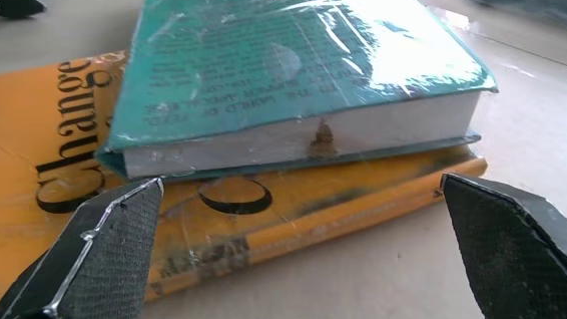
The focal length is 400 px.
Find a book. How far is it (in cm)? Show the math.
Location: (281, 54)
Opposite edges: (128, 66), (451, 34)
Span in the image = sqrt((451 - 128)^2 + (66 - 34)^2) = 325 px
Actual span ≈ 15.3 cm
Depth = focal length * actual span / span in the image = 400 * 15.3 / 325 = 18.8 cm
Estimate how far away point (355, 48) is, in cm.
18.0
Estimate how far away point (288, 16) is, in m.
0.21
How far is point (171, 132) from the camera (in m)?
0.15
